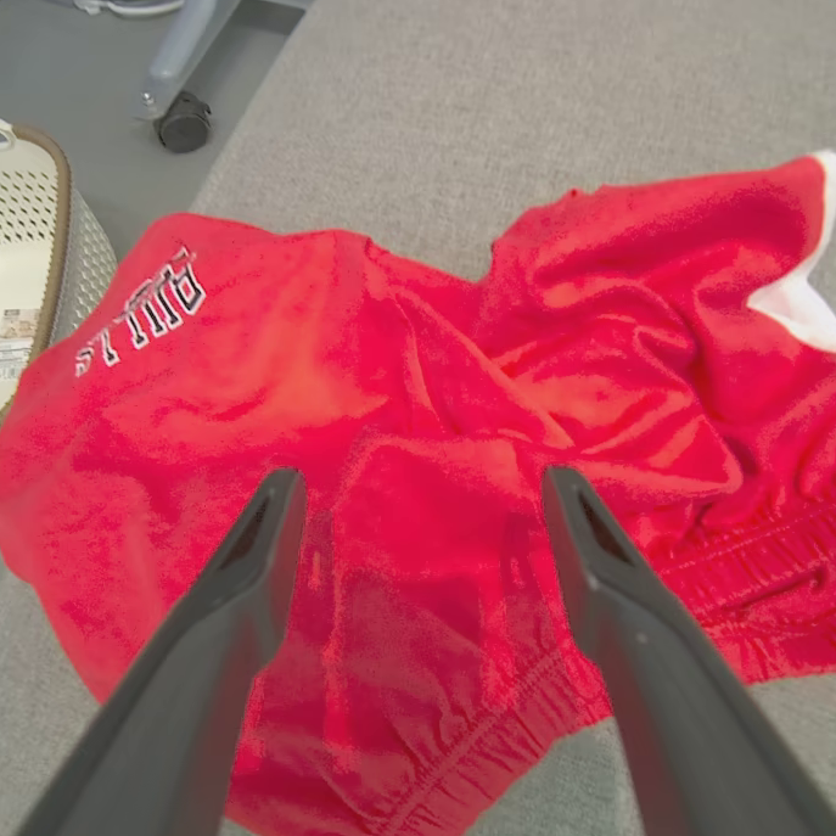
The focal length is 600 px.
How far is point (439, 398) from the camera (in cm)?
16.9
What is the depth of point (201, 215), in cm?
23.3
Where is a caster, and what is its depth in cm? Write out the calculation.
Location: (183, 121)
Edge pixels: (166, 148), (206, 104)
Size in the image = √((206 - 166)² + (148 - 104)²) = 59 px
Physical size ≈ 6.9 cm
Depth = focal length · physical size / size in the image = 600 · 6.9 / 59 = 70.2 cm
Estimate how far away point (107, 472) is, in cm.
18.0
